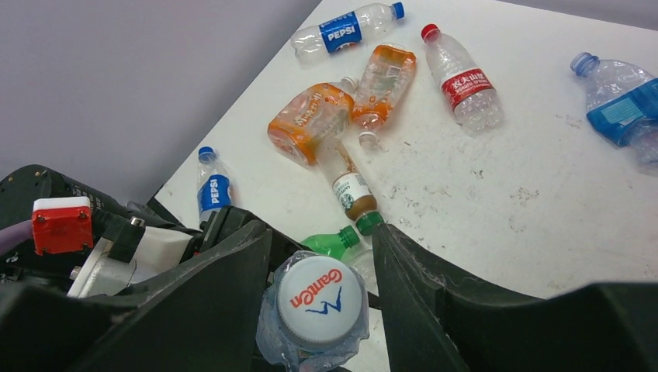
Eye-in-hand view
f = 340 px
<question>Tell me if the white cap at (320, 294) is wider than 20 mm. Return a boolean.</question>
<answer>true</answer>
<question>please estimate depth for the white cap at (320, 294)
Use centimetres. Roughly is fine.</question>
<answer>13 cm</answer>
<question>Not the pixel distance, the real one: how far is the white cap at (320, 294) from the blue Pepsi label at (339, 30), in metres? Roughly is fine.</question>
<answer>0.64 m</answer>
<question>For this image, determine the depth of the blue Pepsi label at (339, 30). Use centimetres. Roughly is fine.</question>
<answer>67 cm</answer>
